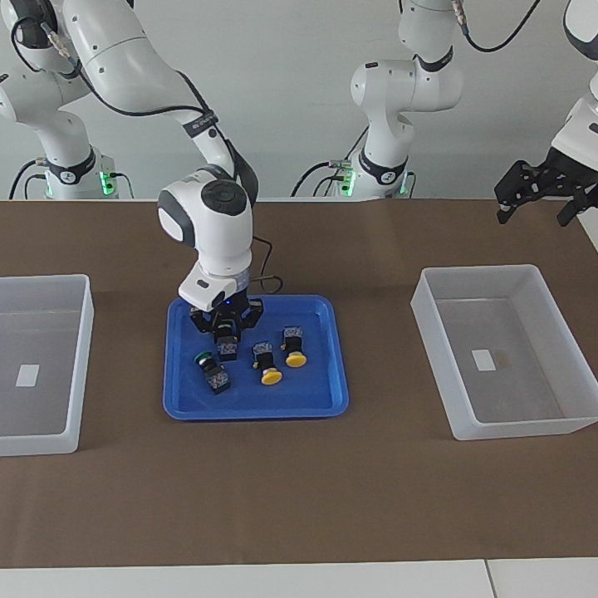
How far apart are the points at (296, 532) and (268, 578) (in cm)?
7.9
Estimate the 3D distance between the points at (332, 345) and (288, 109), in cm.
108.1
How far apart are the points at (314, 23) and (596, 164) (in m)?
1.20
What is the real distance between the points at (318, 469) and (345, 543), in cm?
11.9
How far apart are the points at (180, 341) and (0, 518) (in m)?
0.42
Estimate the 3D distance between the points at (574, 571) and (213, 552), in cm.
55.9
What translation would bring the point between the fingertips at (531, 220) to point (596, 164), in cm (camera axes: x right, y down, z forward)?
-4.3, -3.2, -19.7
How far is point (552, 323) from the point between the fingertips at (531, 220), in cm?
31.0
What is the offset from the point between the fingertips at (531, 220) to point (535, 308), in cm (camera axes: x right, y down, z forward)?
16.4, 13.6, 26.6
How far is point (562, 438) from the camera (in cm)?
91.2
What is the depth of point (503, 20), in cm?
154.2
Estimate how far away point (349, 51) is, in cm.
161.0
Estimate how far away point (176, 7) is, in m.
1.48
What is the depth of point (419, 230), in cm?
119.4
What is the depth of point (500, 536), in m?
0.81
